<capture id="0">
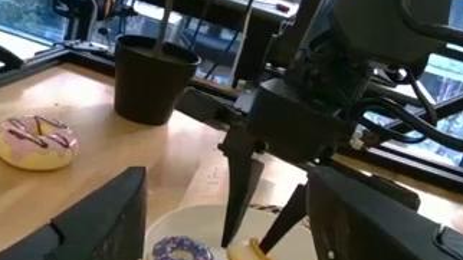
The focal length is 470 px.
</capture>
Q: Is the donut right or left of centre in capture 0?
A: left
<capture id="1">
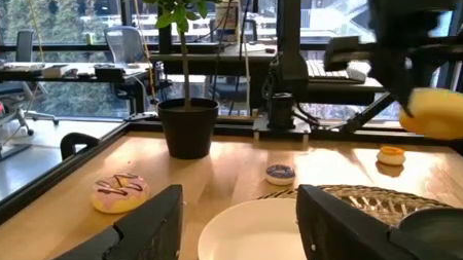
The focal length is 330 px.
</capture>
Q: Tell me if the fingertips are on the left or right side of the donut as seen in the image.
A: left
